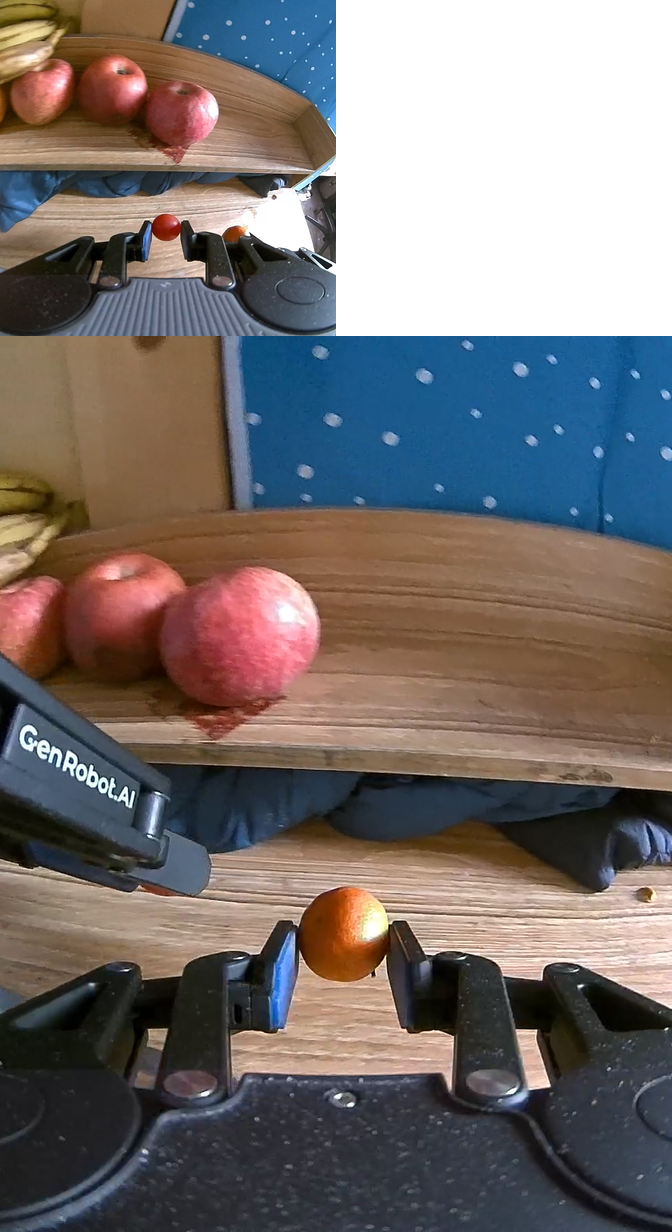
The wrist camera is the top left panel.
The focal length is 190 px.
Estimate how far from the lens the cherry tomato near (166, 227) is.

13.2 cm.

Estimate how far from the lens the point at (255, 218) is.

25.9 cm.

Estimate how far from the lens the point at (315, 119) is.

26.7 cm.

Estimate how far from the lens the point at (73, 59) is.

15.8 cm.

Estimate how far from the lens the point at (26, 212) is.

16.3 cm.

